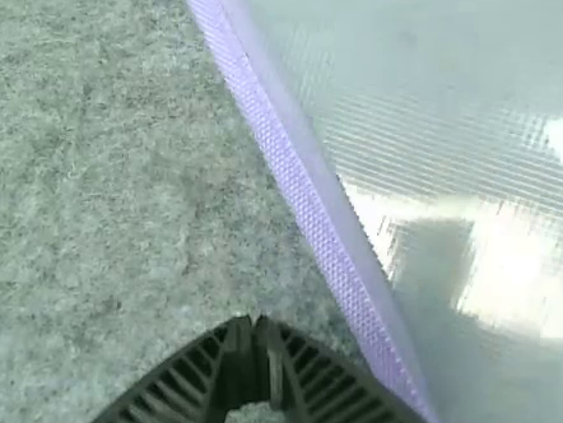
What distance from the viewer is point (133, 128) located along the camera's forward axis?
180mm

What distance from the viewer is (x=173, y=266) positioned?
0.536 ft

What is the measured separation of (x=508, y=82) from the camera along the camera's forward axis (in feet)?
0.582

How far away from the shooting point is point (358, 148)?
16.9 centimetres

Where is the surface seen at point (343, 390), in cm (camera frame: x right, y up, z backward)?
(1.1, -3.2, -10.2)

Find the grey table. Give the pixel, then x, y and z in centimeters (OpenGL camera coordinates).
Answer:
[41, 158], at (-7.2, 1.6, -17.5)

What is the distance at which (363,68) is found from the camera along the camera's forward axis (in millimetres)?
181

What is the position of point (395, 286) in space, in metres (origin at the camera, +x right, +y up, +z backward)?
(0.031, -0.020, -0.153)

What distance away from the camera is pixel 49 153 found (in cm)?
17.6

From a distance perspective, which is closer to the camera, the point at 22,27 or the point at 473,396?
the point at 473,396

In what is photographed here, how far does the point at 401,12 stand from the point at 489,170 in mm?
62

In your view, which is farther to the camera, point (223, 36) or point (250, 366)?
point (223, 36)

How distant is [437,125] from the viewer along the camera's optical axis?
171 millimetres

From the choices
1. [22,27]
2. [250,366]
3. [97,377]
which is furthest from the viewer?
[22,27]

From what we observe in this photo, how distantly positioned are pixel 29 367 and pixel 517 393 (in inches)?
4.97

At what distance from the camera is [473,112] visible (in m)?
0.173

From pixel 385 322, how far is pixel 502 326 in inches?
1.33

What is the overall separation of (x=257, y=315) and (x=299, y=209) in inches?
1.24
